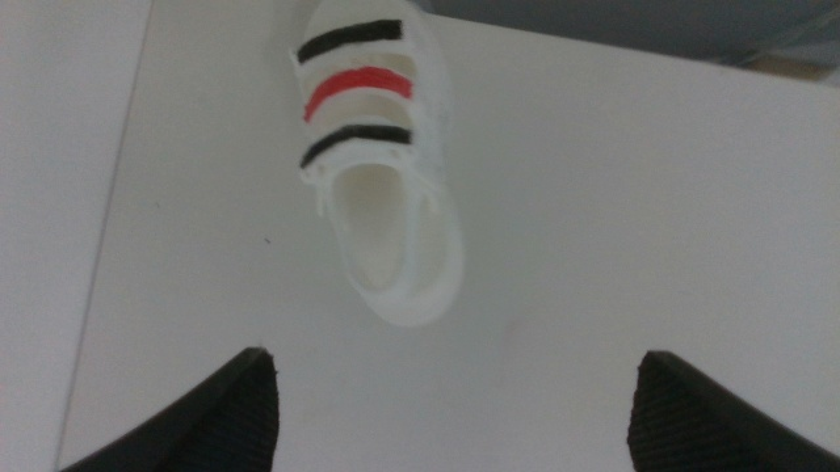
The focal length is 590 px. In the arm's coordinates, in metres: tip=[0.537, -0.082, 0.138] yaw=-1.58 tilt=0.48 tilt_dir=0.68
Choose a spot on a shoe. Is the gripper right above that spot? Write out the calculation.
Shoe: pixel (378, 156)
Where the gripper would land: (536, 316)
Gap right in the picture: about -0.046 m
Gap up in the picture: about 0.059 m
Picture right, in the arm's axes = (cos(yaw), sin(yaw)) = (cos(-1.58), sin(-1.58)) = (-0.009, -1.000)
Picture up, in the arm's axes = (-sin(yaw), cos(yaw)) = (1.000, -0.009)
Move = gap right * picture right + gap up * picture up = -0.046 * (-0.009, -1.000) + 0.059 * (1.000, -0.009) = (0.059, 0.045) m
Goal = tip + move = (0.537, -0.082) + (0.059, 0.045) = (0.596, -0.037) m
Distance to move = sqrt(0.059^2 + 0.045^2) = 0.074 m
Lined up (within 0.02 m)? 0.074 >= 0.02, so no
